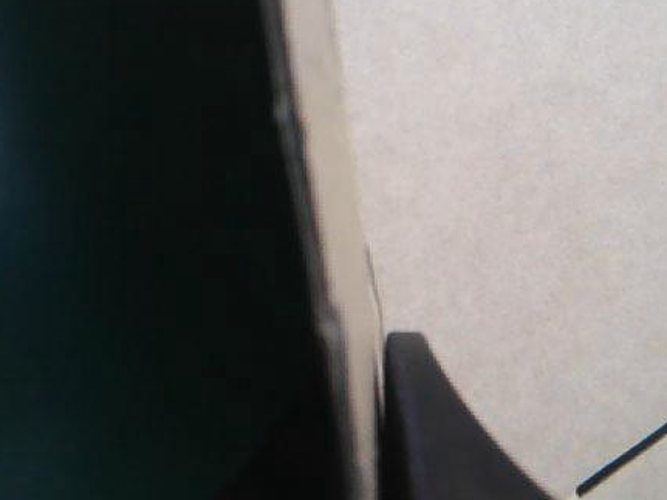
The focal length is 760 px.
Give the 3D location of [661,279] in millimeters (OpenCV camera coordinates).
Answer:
(99, 9, 230)

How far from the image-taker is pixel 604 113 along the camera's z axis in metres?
0.20

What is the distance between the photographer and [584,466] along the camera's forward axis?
0.746 feet

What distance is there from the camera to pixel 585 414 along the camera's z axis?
0.22m

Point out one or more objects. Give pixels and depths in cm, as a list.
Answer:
- board (574, 167): 20.3 cm

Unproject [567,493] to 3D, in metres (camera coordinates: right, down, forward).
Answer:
(0.068, 0.070, 0.226)

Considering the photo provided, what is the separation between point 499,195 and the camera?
0.19m

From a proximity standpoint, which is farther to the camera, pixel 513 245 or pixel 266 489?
pixel 513 245

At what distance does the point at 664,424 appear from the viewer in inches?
9.61

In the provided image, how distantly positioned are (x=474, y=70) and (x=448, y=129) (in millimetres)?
16

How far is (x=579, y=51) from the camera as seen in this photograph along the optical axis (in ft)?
0.65

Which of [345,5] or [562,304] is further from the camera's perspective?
[562,304]

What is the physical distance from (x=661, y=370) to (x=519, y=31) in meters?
0.12

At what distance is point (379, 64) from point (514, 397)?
9.8 centimetres

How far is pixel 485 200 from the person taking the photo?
0.19m

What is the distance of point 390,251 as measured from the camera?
179 millimetres

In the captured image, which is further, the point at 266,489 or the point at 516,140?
the point at 516,140

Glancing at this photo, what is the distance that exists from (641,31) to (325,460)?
0.17m
